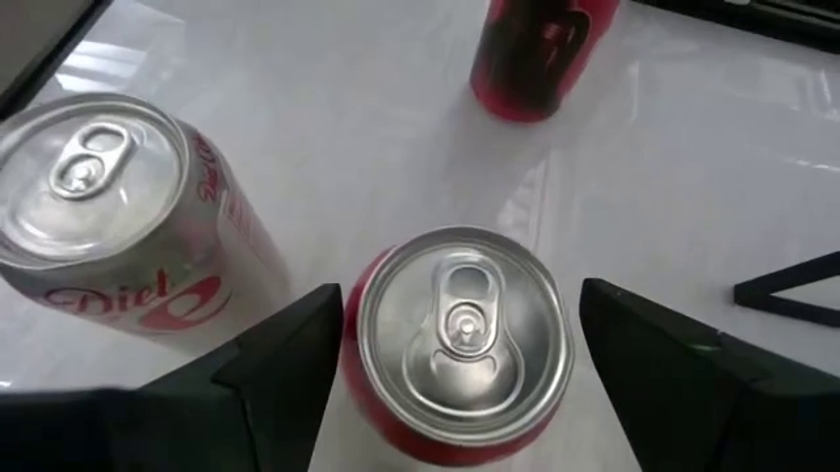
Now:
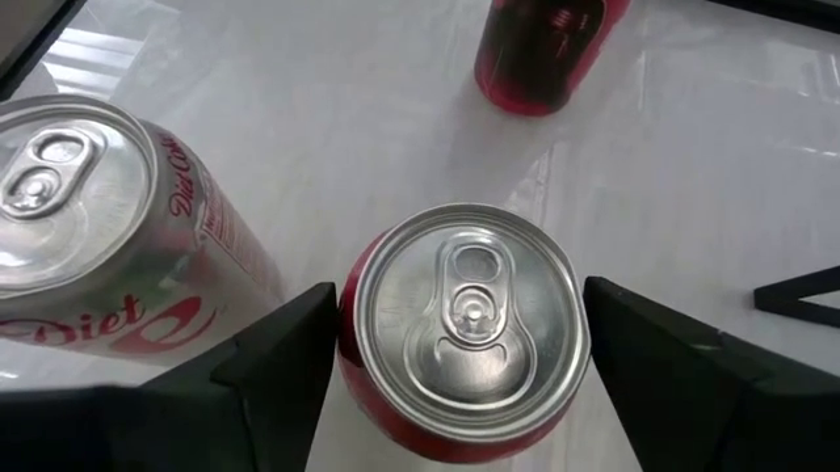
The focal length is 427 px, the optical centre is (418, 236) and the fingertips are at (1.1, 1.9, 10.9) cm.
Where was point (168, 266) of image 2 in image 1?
[194, 248]
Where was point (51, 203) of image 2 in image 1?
[95, 187]
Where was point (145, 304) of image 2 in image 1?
[173, 280]
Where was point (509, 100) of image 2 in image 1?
[503, 107]
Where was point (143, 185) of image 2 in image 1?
[175, 174]
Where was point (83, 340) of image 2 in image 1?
[118, 311]
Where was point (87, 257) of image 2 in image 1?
[124, 235]
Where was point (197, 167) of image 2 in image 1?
[220, 160]
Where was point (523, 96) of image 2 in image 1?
[516, 103]
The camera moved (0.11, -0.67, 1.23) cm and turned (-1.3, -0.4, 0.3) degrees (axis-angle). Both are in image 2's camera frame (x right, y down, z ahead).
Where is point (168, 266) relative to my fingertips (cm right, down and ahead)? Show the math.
Match in image 1: (194, 248)
Lens distortion: small
Without the rotation = (194, 248) rotated by (1.3, 0.4, -0.3) degrees = (198, 239)
Parallax in x = 198 - 168 = 30 px
Pixels from centre = 198 - 418 = -220 px
Depth = (focal length × move right - pixels from centre × move ahead) / parallax = (427 × 0.11 - (-220) × 1.23) / 30 = (46.97 - (-270.6)) / 30 = 317.57 / 30 = 10.6 cm
Right of the camera = (x - centre x) × depth / focal length = (168 - 418) × 10.6 / 427 = -6.2 cm
Down from the camera = (y - centre y) × depth / focal length = (266 - 236) × 10.6 / 427 = 0.7 cm
From the fingertips = (right, down, depth) - fingertips = (-6.2, 0.7, 10.6) - (1.1, 1.9, 10.9) = (-7.3, -1.2, -0.3) cm
If I closed now, would that point be between the fingertips? no
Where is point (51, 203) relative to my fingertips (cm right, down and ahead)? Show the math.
Match in image 1: (95, 187)
Lens distortion: small
Without the rotation = (95, 187) rotated by (1.3, 0.4, -0.3) degrees = (98, 179)
Parallax in x = 98 - 51 = 47 px
Pixels from centre = 98 - 418 = -320 px
Depth = (focal length × move right - pixels from centre × move ahead) / parallax = (427 × 0.11 - (-320) × 1.23) / 47 = (46.97 - (-393.6)) / 47 = 440.57 / 47 = 9.4 cm
Right of the camera = (x - centre x) × depth / focal length = (51 - 418) × 9.4 / 427 = -8.1 cm
Down from the camera = (y - centre y) × depth / focal length = (203 - 236) × 9.4 / 427 = -0.7 cm
From the fingertips = (right, down, depth) - fingertips = (-8.1, -0.7, 9.4) - (1.1, 1.9, 10.9) = (-9.2, -2.6, -1.5) cm
If I closed now, would that point be between the fingertips? no
